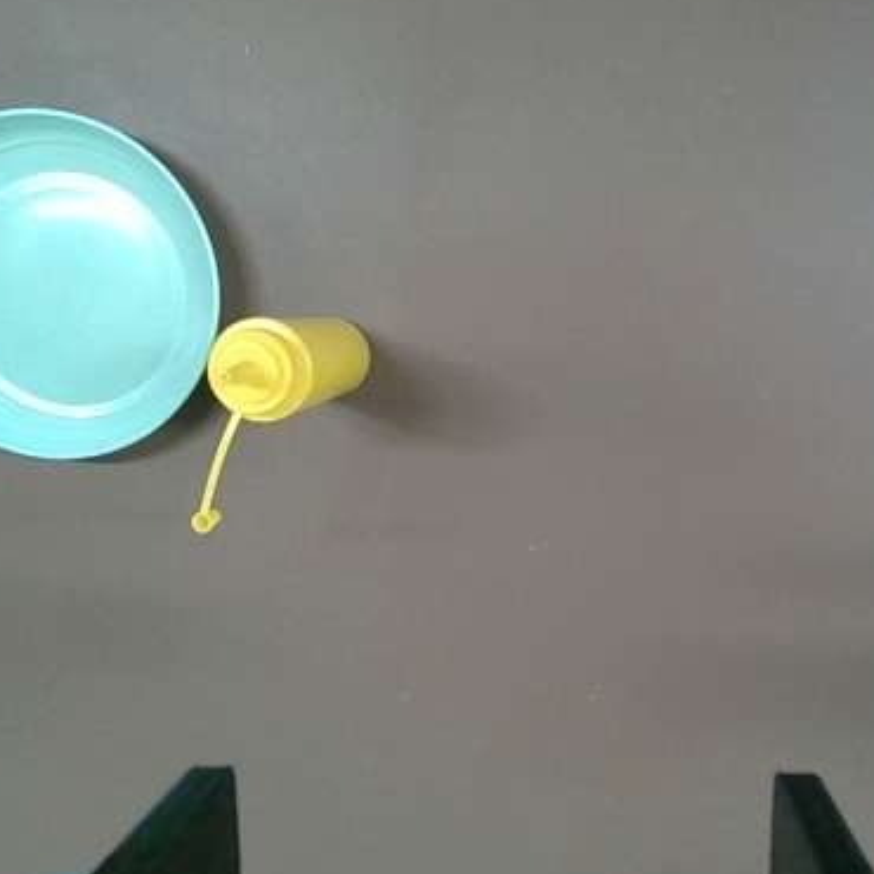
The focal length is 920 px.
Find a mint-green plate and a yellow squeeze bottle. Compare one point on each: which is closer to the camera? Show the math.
Mint-green plate: at (43, 261), depth ≈ 53.8 cm
Yellow squeeze bottle: at (275, 367), depth ≈ 40.9 cm
Compare the depths: 40.9 < 53.8
Answer: yellow squeeze bottle
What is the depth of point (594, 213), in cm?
53.9
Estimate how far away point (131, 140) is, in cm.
50.4
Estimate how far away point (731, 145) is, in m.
0.533
